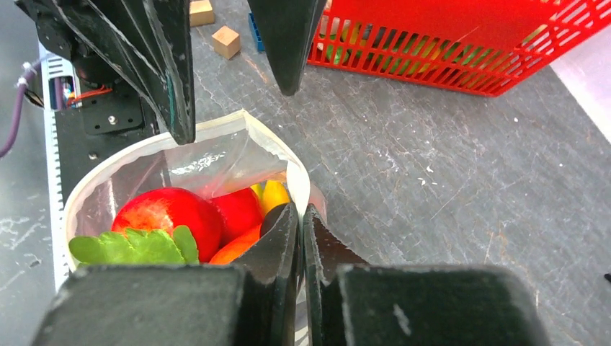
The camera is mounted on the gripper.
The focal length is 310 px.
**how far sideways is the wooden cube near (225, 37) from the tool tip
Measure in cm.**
Left by 11.5 cm.

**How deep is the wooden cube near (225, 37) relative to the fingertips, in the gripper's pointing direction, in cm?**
About 36.7 cm.

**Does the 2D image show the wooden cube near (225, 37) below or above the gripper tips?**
Above.

